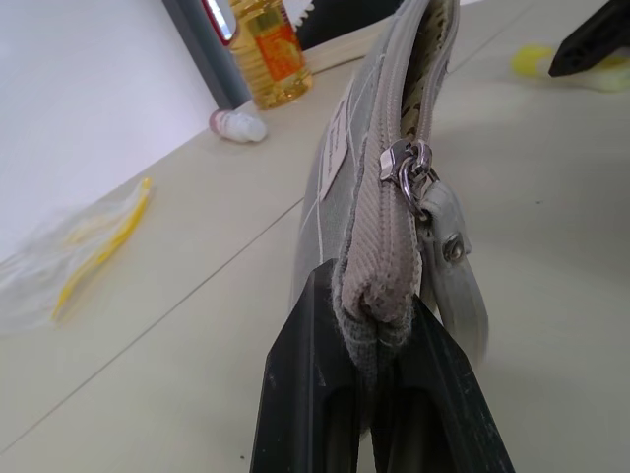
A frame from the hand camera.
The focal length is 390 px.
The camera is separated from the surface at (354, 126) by 13 cm.
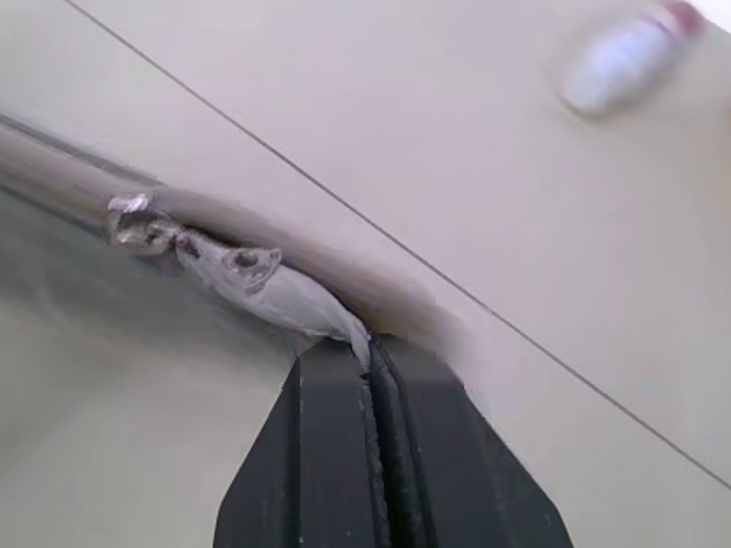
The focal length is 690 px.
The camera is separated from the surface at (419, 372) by 8 cm.
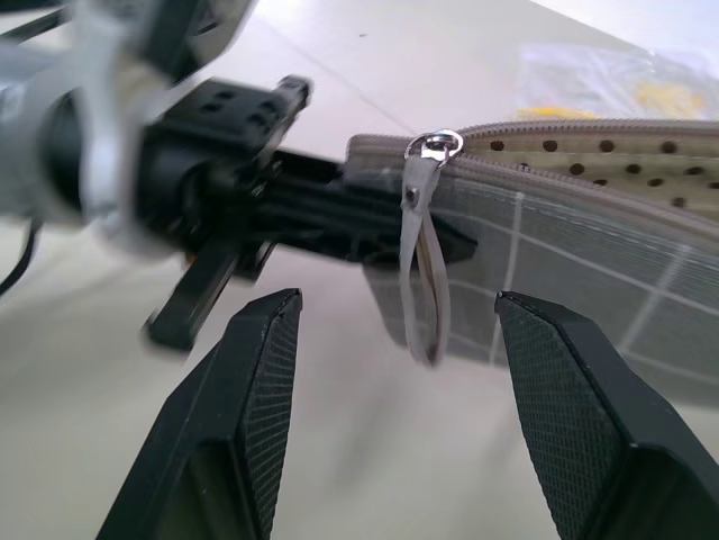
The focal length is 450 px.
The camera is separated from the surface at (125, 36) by 12 cm.
